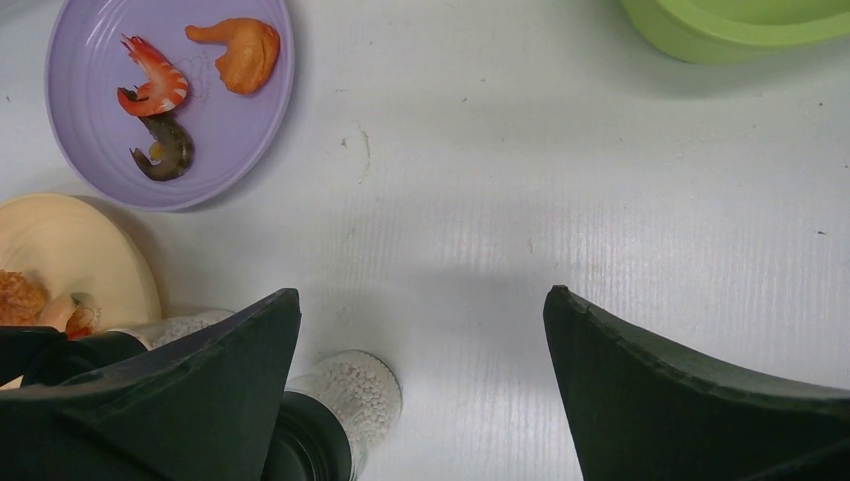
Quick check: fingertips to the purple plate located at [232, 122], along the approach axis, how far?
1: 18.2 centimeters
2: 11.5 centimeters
1
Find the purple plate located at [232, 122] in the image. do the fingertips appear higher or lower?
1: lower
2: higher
1
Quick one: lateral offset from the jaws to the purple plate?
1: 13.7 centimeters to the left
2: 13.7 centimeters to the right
1
